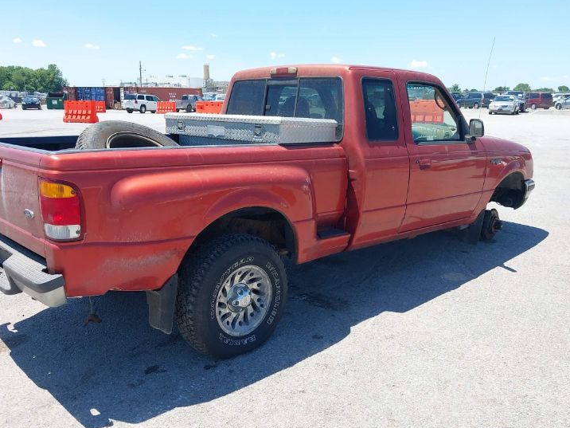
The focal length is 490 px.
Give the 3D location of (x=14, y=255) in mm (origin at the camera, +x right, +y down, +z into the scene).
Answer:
(-1693, 259, 3000)

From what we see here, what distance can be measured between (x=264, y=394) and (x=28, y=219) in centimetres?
178

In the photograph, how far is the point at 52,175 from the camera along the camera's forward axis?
8.41 feet

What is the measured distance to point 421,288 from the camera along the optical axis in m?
4.83

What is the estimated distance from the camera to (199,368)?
3.30m

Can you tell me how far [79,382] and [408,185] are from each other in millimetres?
3123

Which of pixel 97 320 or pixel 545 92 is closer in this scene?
pixel 97 320

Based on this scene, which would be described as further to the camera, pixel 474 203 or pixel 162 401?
pixel 474 203

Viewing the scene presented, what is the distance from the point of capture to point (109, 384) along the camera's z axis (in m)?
3.07

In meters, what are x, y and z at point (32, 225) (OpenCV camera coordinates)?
(-1.48, 0.06, 2.80)

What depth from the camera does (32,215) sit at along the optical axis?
2.77 m

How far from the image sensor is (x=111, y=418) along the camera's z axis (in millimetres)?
2739

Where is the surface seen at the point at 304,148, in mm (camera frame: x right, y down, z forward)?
(149, -499, 3741)

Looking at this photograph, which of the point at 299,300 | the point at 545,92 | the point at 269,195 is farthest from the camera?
the point at 545,92

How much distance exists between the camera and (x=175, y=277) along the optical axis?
3.09 m

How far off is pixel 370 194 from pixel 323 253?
25.4 inches

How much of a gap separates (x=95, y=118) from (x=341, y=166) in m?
24.8

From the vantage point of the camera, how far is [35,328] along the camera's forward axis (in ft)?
12.3

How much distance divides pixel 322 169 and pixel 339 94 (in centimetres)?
78

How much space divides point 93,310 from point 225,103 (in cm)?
302

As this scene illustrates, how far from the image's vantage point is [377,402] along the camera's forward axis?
9.73 ft

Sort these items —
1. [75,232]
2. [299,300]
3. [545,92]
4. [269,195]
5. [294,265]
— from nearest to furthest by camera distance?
[75,232]
[269,195]
[299,300]
[294,265]
[545,92]
